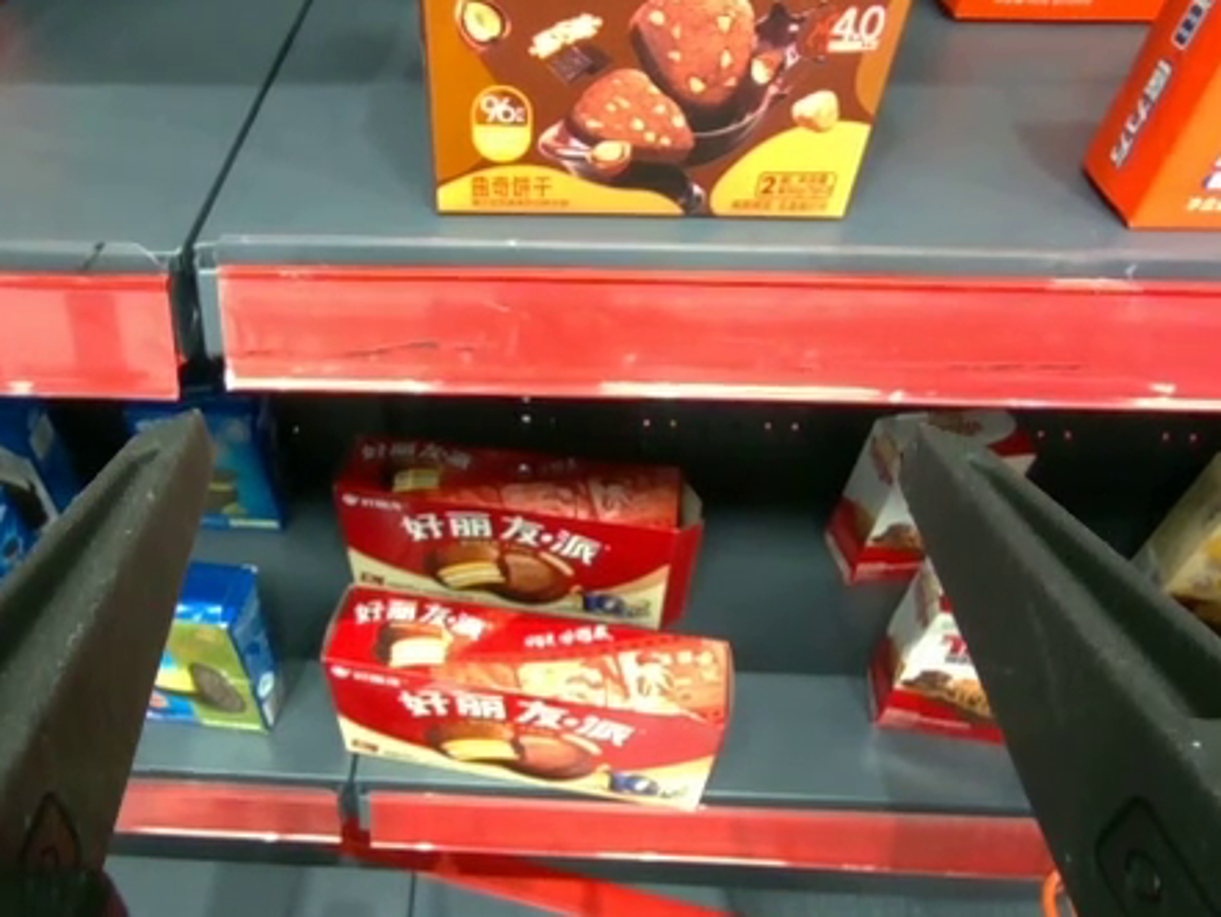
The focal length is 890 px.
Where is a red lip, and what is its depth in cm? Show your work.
Position in the image: (780, 338)
Opposite edges: (801, 401), (803, 277)
Size in the image = √((803 - 801)² + (401 - 277)²) = 124 px
Physical size ≈ 4.1 cm
Distance from the camera = focal length · physical size / size in the image = 890 · 4.1 / 124 = 29.4 cm
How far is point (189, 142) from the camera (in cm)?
33.1
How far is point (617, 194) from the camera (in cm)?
28.1
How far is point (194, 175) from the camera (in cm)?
31.6
